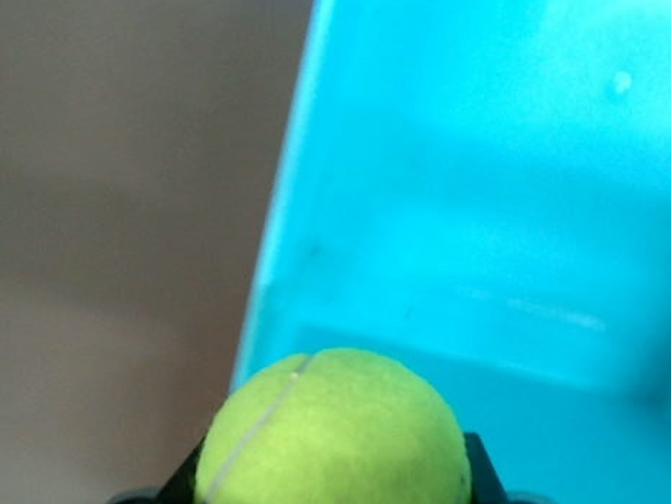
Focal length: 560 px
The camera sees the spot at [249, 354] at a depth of 177 millimeters.
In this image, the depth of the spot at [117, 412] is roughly 322 millimeters.
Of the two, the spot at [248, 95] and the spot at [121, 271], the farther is the spot at [121, 271].
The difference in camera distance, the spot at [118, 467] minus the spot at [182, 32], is 110 millimeters.
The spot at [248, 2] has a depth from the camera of 223 millimeters.
